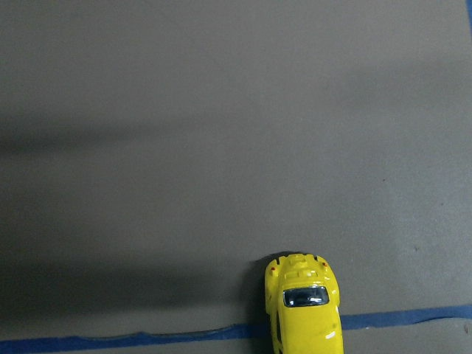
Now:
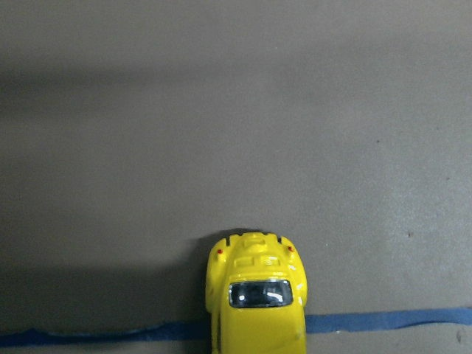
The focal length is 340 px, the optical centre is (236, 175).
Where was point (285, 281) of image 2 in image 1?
[322, 287]
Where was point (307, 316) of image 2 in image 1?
[341, 315]
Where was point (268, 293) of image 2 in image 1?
[311, 296]
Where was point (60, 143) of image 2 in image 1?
[154, 197]
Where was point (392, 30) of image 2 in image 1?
[386, 97]
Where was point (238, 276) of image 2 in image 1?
[288, 285]
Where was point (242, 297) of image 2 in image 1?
[292, 300]
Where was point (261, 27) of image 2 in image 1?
[289, 105]
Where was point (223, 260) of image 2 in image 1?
[276, 275]
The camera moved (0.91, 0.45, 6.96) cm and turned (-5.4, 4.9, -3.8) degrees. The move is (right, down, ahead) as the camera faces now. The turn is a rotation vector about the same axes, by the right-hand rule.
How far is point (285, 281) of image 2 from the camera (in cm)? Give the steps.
In image 1: (322, 287)
Lens distortion: small
Corrected for the turn = (322, 287) rotated by (5.4, -4.9, 3.8) degrees = (284, 255)
Parallax in y = 255 - 281 = -26 px
Pixels from centre = 255 - 175 = 80 px
Depth = (focal length × move down - pixels from centre × move ahead) / parallax = (340 × 0.45 - 80 × 6.96) / (-26) = (153 - 556.8) / (-26) = -403.8 / (-26) = 15.5 cm
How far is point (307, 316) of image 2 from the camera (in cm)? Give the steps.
In image 1: (341, 315)
Lens distortion: small
Corrected for the turn = (341, 315) rotated by (5.4, -4.9, 3.8) degrees = (299, 282)
Parallax in y = 282 - 316 = -34 px
Pixels from centre = 282 - 175 = 107 px
Depth = (focal length × move down - pixels from centre × move ahead) / parallax = (340 × 0.45 - 107 × 6.96) / (-34) = (153 - 744.72) / (-34) = -591.72 / (-34) = 17.4 cm
